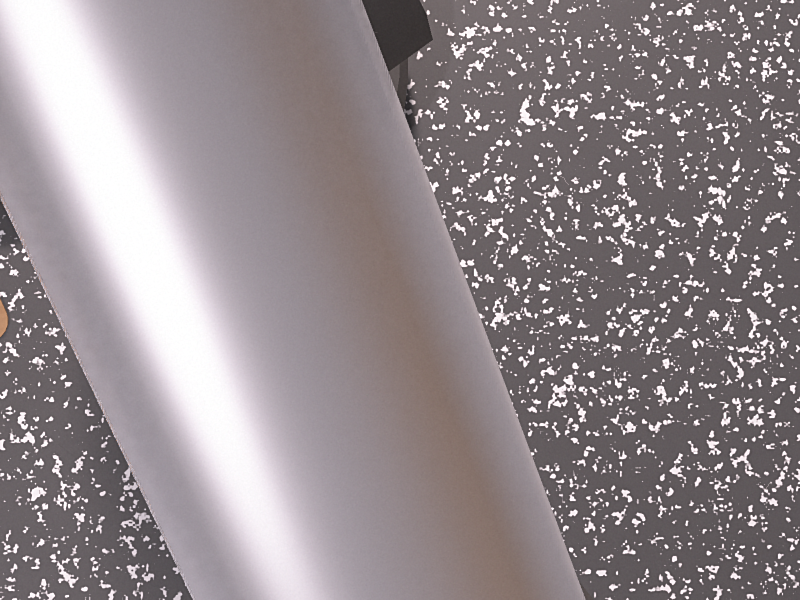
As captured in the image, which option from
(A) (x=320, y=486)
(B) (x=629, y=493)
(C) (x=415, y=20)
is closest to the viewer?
(A) (x=320, y=486)

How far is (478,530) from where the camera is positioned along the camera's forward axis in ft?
0.961

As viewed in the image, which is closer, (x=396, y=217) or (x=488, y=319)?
(x=396, y=217)

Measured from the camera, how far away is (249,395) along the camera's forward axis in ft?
0.886

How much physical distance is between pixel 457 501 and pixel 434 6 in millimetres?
446

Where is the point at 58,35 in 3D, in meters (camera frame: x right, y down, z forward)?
(-0.060, -0.046, 0.248)

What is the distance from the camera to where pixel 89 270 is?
268mm

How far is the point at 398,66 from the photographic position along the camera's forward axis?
0.658 metres

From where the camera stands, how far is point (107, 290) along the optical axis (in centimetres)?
26.8

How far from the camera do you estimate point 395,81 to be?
0.657 m

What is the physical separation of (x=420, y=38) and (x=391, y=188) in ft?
0.950

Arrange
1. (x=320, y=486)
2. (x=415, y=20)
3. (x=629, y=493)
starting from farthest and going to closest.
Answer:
(x=629, y=493)
(x=415, y=20)
(x=320, y=486)

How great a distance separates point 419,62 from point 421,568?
442 millimetres

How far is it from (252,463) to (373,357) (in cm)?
3.1

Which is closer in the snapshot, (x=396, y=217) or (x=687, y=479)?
(x=396, y=217)

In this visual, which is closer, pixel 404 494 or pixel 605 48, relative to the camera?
pixel 404 494

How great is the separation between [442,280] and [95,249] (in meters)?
0.071

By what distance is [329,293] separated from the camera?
0.269 m

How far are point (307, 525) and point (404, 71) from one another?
1.345ft

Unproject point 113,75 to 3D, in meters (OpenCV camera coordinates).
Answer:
(-0.050, -0.040, 0.250)

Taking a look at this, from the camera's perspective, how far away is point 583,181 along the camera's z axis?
69.1 centimetres

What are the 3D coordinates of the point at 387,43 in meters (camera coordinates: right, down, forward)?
(-0.005, -0.098, 0.543)

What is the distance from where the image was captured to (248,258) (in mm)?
263
